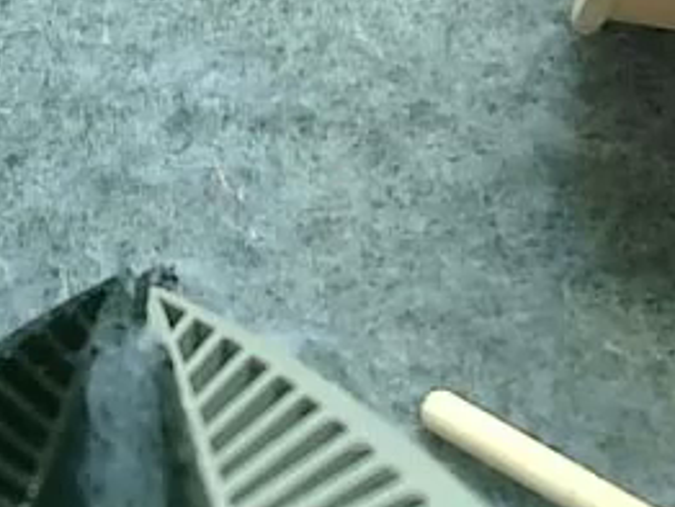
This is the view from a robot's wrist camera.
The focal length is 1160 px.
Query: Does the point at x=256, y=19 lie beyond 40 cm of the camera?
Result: no
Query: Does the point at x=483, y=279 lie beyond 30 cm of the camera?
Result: no
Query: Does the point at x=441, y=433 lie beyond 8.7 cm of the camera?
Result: yes
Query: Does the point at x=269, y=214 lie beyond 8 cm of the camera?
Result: yes
